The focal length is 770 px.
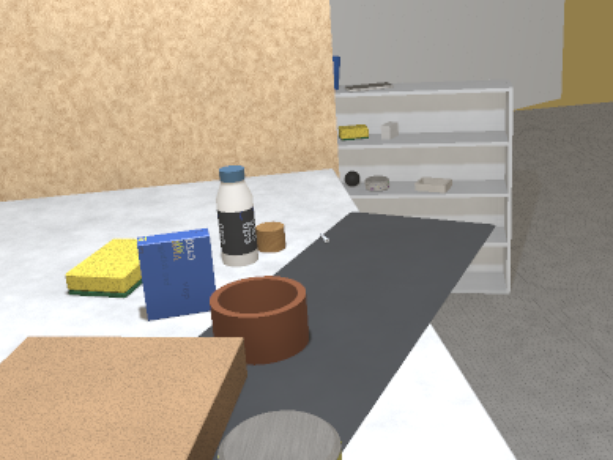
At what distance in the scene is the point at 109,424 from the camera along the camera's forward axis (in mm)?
566

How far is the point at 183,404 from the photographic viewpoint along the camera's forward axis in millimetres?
584

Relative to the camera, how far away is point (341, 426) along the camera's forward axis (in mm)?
610

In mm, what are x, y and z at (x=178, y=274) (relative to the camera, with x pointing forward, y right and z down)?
(800, -131, 46)

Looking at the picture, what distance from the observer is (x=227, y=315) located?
0.699 meters

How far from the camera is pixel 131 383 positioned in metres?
0.617

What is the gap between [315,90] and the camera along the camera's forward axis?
1265mm

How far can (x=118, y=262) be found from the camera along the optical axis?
899mm

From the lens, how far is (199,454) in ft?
1.803

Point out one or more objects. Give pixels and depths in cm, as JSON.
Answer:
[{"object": "box", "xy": [177, 273], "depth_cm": 79.9}, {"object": "cylinder", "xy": [270, 237], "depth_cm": 95.8}]

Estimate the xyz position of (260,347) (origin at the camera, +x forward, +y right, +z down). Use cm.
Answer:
(70.2, -4.1, 10.6)
